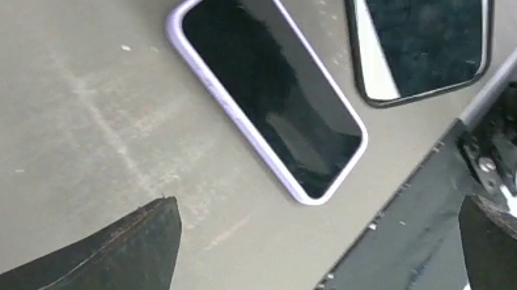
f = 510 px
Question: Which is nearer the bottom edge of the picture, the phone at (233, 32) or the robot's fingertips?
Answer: The robot's fingertips are nearer the bottom of the picture than the phone at (233, 32).

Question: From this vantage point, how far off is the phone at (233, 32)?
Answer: The distance between the lens and the phone at (233, 32) is 30.5cm.

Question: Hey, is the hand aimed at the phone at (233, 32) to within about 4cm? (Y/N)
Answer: N

